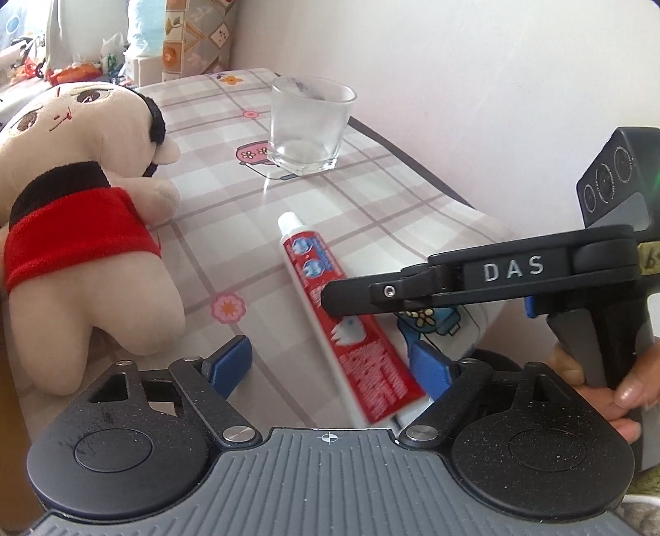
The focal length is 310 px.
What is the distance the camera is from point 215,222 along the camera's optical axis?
0.699 ft

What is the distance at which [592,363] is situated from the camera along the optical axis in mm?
96

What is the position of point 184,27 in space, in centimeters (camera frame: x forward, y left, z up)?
(54.1, 37.9, 62.6)

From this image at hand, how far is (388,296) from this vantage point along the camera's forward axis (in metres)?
0.12

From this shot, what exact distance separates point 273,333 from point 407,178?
0.23m

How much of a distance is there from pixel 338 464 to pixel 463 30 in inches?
20.43

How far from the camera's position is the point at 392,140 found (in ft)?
1.70

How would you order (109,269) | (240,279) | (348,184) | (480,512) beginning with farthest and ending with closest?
1. (348,184)
2. (240,279)
3. (109,269)
4. (480,512)

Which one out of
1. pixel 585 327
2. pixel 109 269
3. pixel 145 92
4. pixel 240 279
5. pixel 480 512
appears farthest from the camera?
pixel 145 92

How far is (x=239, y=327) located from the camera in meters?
0.16

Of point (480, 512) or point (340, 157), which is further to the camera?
point (340, 157)

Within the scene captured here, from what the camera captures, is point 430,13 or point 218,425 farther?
point 430,13

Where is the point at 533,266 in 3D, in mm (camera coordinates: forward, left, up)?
(80, -61, 2)

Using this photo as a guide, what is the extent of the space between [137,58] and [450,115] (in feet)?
3.17

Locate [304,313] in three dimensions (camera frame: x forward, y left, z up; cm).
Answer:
(17.8, 1.6, -2.4)

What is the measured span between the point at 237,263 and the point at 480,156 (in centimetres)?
39.6

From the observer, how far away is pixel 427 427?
6.3 cm

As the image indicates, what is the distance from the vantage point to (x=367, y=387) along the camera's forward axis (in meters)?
0.14

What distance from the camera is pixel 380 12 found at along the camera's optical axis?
39.8 centimetres

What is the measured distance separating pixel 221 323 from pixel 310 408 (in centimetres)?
6.7

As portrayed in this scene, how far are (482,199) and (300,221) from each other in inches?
13.58

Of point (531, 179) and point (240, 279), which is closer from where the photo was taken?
point (240, 279)

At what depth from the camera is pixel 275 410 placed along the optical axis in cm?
13.6
